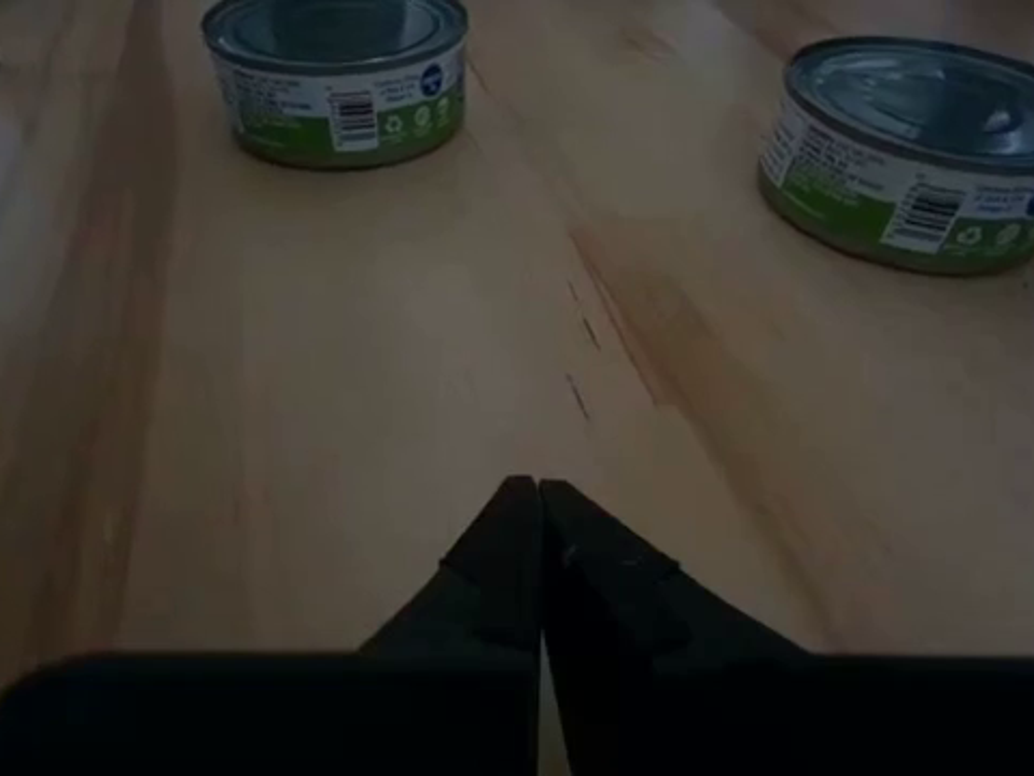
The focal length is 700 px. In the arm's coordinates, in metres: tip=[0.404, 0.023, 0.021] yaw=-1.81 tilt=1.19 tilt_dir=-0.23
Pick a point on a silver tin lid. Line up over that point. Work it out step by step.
Silver tin lid: pixel (957, 106)
Where the gripper would land: (544, 579)
Error right in the picture ≈ 0.120 m
Error up in the picture ≈ 0.126 m
Picture right, in the arm's axes = (cos(yaw), sin(yaw)) = (cos(-1.81), sin(-1.81)) = (-0.237, -0.972)
Picture up, in the arm's axes = (-sin(yaw), cos(yaw)) = (0.972, -0.237)
Move = error right * picture right + error up * picture up = 0.120 * (-0.237, -0.972) + 0.126 * (0.972, -0.237) = (0.094, -0.147) m
Goal = tip + move = (0.404, 0.023) + (0.094, -0.147) = (0.498, -0.124) m
Length of the move = sqrt(0.094^2 + (-0.147)^2) = 0.174 m
Already lined up (within 0.02 m)? 0.174 >= 0.02, so no
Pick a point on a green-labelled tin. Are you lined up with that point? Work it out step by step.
Green-labelled tin: pixel (938, 151)
Where the gripper would land: (544, 579)
Error right in the picture ≈ 0.099 m
Error up in the picture ≈ 0.095 m
Picture right, in the arm's axes = (cos(yaw), sin(yaw)) = (cos(-1.81), sin(-1.81)) = (-0.237, -0.972)
Picture up, in the arm's axes = (-sin(yaw), cos(yaw)) = (0.972, -0.237)
Move = error right * picture right + error up * picture up = 0.099 * (-0.237, -0.972) + 0.095 * (0.972, -0.237) = (0.069, -0.119) m
Goal = tip + move = (0.404, 0.023) + (0.069, -0.119) = (0.473, -0.096) m
Length of the move = sqrt(0.069^2 + (-0.119)^2) = 0.138 m
Lined up (within 0.02 m)? 0.138 >= 0.02, so no
